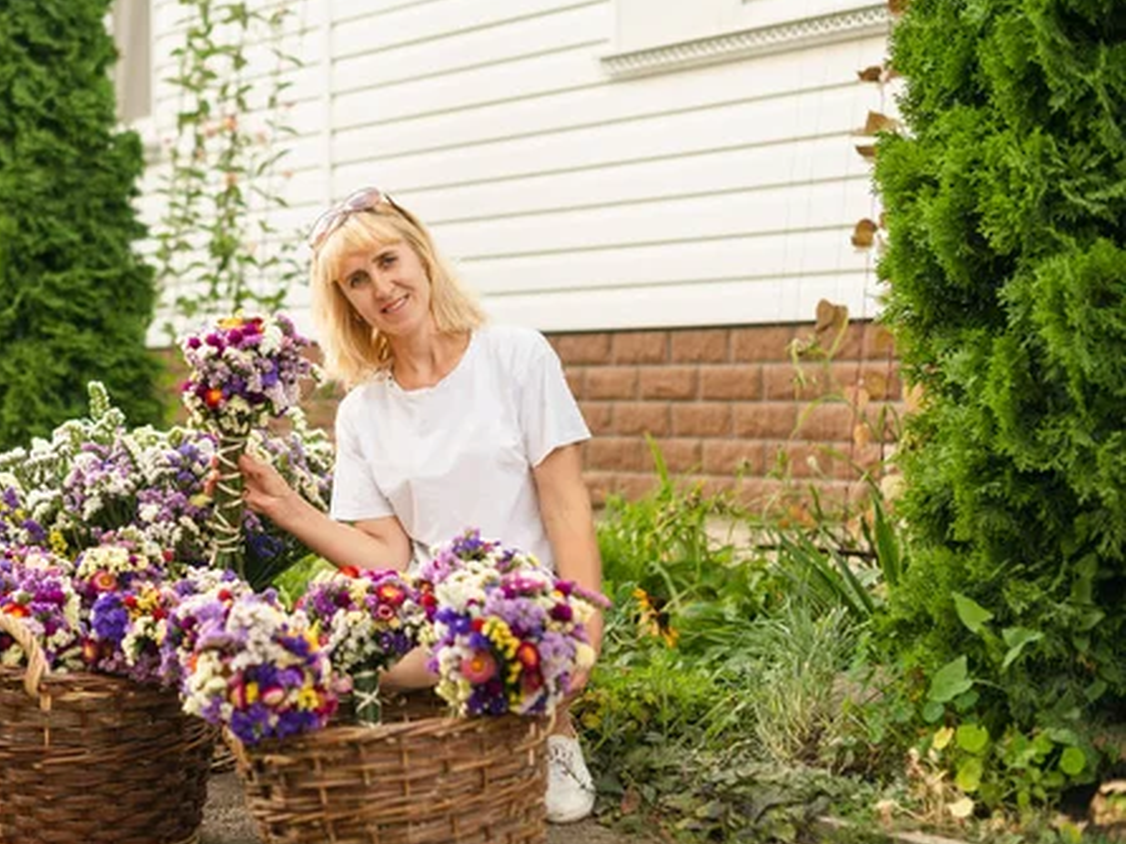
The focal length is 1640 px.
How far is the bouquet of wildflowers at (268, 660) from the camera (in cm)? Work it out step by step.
Edges: (180, 687), (339, 687)
True size ≈ 27.8 cm
Size in the image = 339 - 180 = 159 px
Distance from the camera = focal length × true size / size in the image = 1640 × 27.8 / 159 = 286.7 cm
